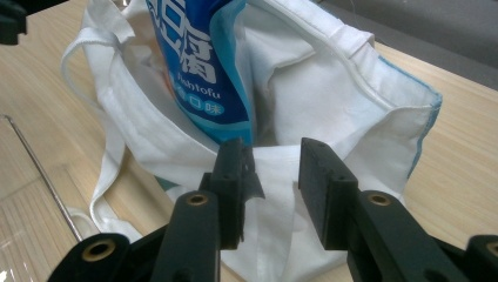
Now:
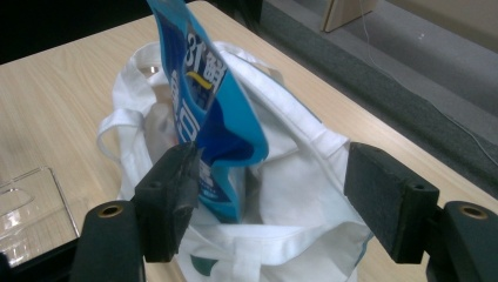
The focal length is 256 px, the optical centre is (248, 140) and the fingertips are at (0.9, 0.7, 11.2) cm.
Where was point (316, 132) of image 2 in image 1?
[333, 27]
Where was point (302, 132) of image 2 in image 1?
[316, 28]
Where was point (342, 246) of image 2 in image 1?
[386, 152]
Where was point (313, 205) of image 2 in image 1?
[340, 120]
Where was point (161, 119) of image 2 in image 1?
[144, 57]
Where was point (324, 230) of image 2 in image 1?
[359, 137]
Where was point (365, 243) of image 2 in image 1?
[421, 140]
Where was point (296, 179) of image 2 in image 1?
[317, 88]
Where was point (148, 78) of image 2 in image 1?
[121, 10]
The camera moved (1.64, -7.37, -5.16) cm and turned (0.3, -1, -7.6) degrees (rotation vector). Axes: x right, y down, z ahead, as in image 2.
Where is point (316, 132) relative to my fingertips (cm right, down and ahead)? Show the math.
Same point in image 1: (333, 27)
Lens distortion: small
Corrected for the turn = (333, 27) rotated by (-0.3, 1, 7.6) degrees = (352, 40)
Disparity in y = 40 - 132 = -92 px
Pixels from centre = 40 - 140 = -100 px
Depth = (focal length * move down - pixels from centre * move ahead) / disparity = (256 * (-7.37) - (-100) * (-5.16)) / (-92) = (-1886.72 - 516) / (-92) = -2402.72 / (-92) = 26.1 cm
Right of the camera = (x - centre x) * depth / focal length = (316 - 248) * 26.1 / 256 = 6.9 cm
Down from the camera = (y - centre y) * depth / focal length = (132 - 140) * 26.1 / 256 = -0.8 cm
From the fingertips = (right, down, depth) - fingertips = (6.9, -0.8, 26.1) - (0.9, 0.7, 11.2) = (6.0, -1.5, 14.9) cm
Between the fingers? no
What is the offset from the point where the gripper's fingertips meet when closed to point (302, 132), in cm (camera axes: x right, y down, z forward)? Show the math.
Same point in image 1: (316, 28)
Lens distortion: small
Corrected for the turn = (316, 28) rotated by (-0.3, 1, 7.6) degrees = (335, 39)
Disparity in y = 39 - 132 = -93 px
Pixels from centre = 39 - 140 = -101 px
Depth = (focal length * move down - pixels from centre * move ahead) / disparity = (256 * (-7.37) - (-101) * (-5.16)) / (-93) = (-1886.72 - 521.16) / (-93) = -2407.88 / (-93) = 25.9 cm
Right of the camera = (x - centre x) * depth / focal length = (302 - 248) * 25.9 / 256 = 5.5 cm
Down from the camera = (y - centre y) * depth / focal length = (132 - 140) * 25.9 / 256 = -0.8 cm
From the fingertips = (right, down, depth) - fingertips = (5.5, -0.8, 25.9) - (0.9, 0.7, 11.2) = (4.6, -1.5, 14.7) cm
Between the fingers? no
